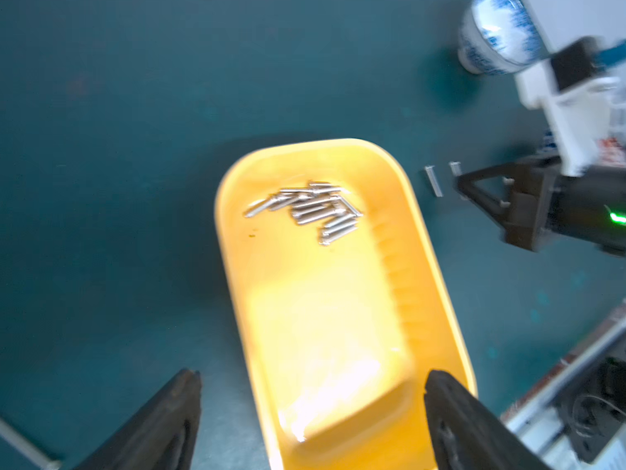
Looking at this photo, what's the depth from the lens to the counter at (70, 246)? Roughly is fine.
21 cm
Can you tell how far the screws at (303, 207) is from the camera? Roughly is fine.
27 cm
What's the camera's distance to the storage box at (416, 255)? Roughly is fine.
24 cm
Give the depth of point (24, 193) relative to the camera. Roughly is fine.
21 cm
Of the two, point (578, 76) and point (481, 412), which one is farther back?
point (578, 76)
